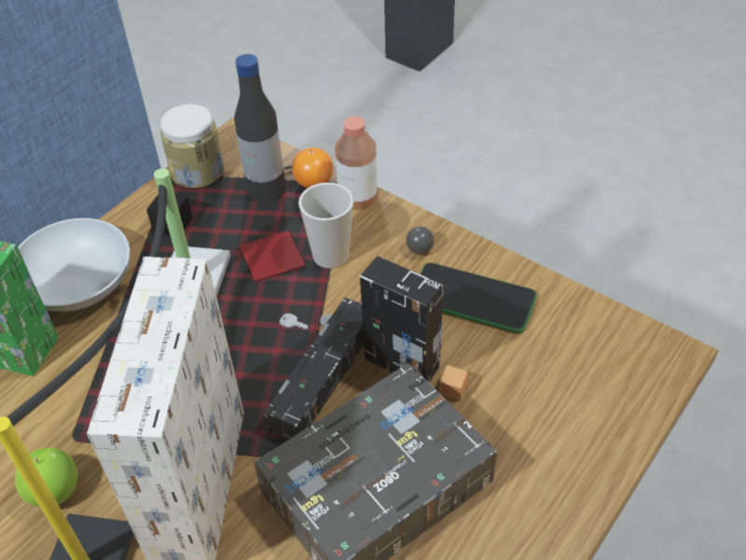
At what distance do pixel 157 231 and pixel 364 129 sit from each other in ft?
1.098

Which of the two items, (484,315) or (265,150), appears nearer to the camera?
(484,315)

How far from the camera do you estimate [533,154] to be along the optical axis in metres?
2.732

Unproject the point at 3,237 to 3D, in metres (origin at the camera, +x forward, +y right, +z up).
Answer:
(1.573, -0.626, 0.072)

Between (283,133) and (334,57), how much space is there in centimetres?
41.5

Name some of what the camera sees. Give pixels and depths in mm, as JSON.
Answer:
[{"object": "bottle", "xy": [257, 134], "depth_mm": 1297}, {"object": "box", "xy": [401, 317], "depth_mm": 1083}]

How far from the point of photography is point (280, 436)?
1.116 metres

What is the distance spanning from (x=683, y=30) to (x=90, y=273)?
8.130 ft

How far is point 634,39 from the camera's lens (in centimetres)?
310.7

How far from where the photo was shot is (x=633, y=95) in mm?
2905

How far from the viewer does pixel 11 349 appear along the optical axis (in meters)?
1.154

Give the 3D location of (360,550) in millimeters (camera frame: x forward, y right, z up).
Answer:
(949, -13, -276)

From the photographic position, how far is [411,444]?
1030 millimetres

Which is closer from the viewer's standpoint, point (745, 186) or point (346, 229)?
point (346, 229)

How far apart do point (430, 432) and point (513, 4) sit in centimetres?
254.6

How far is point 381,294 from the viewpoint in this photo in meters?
1.074

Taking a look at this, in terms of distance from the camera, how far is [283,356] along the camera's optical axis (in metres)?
1.197
